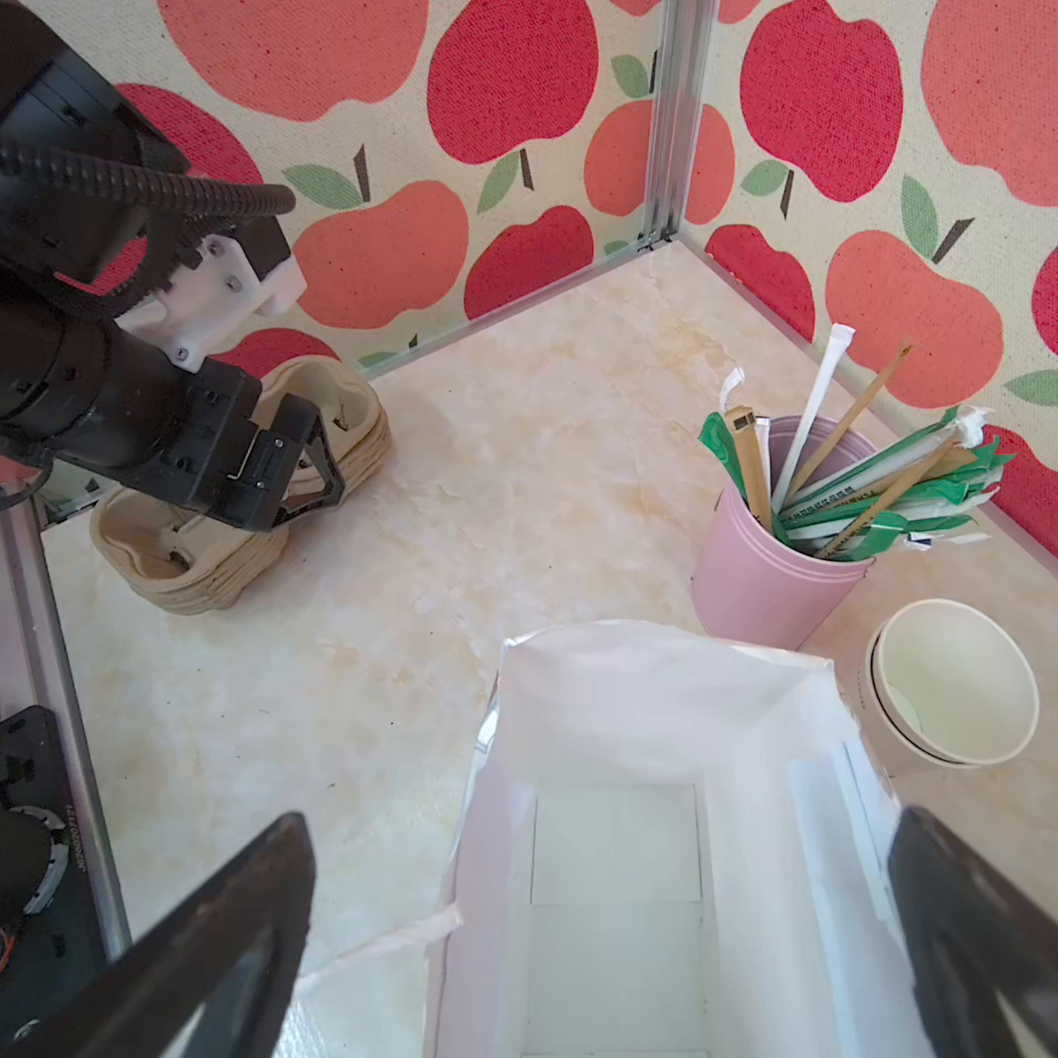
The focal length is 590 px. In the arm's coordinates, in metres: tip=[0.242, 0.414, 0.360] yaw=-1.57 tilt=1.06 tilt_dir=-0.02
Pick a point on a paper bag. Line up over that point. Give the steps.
Paper bag: at (665, 883)
Spot straight below the gripper: (577, 909)
Error right in the image ~ 0.057 m
Error up in the image ~ 0.013 m
Image right, in the arm's axes = (cos(yaw), sin(yaw)) = (cos(-1.57), sin(-1.57)) = (0.001, -1.000)
Image up, in the arm's axes = (-sin(yaw), cos(yaw)) = (1.000, 0.001)
Move = error right * image right + error up * image up = 0.057 * (0.001, -1.000) + 0.013 * (1.000, 0.001) = (0.013, -0.057) m
New position = tip + move = (0.242, 0.414) + (0.013, -0.057) = (0.255, 0.357) m
Length of the move = sqrt(0.013**2 + (-0.057)**2) = 0.058 m
Lined up before the move (within 0.02 m)? 0.058 >= 0.02, so no
